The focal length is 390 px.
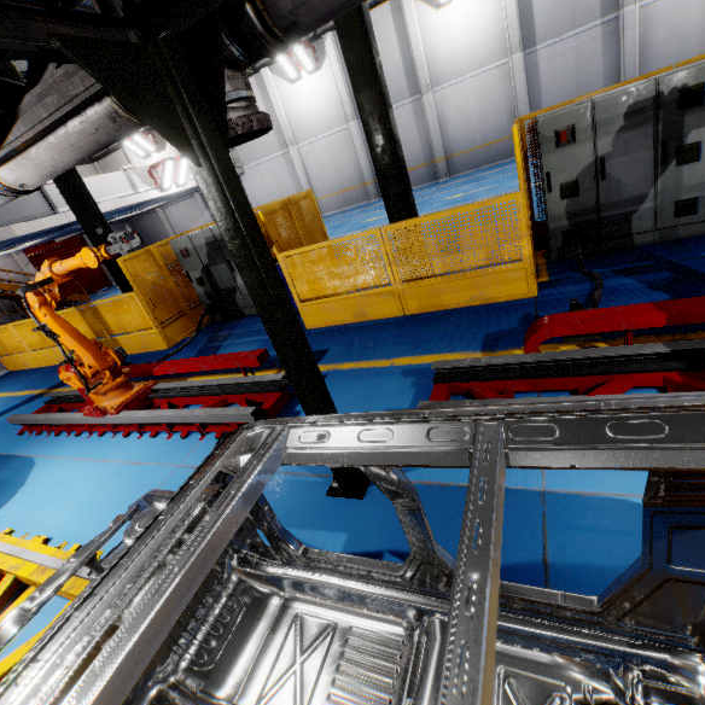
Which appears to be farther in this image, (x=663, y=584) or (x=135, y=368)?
(x=135, y=368)

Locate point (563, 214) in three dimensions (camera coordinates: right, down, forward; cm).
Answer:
(331, -218, 601)

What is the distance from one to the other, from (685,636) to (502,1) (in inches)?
847

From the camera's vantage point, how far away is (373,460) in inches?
43.1

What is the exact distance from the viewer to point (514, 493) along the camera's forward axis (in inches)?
115

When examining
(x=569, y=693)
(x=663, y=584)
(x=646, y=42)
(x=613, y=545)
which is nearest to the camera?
(x=663, y=584)

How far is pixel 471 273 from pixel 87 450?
6.36m

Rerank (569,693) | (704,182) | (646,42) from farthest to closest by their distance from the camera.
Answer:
(646,42), (704,182), (569,693)

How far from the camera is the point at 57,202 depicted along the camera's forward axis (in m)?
14.4

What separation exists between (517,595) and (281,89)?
970 inches

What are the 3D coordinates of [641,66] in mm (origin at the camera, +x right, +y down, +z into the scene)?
(11648, -11503, 15296)

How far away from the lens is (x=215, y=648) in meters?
2.21

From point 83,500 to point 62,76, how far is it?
14.7 feet

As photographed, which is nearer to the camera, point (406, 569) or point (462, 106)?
point (406, 569)

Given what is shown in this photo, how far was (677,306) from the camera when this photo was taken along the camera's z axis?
10.7 ft

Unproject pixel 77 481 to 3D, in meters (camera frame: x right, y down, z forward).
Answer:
(-3.66, 1.71, 5.20)

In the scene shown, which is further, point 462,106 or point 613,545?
point 462,106

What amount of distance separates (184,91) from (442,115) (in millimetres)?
20030

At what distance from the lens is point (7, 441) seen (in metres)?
7.34

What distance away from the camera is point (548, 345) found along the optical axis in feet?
14.5

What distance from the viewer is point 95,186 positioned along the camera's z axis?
1585 cm

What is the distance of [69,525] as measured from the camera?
14.4 ft

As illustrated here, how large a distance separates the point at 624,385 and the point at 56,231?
21994 mm
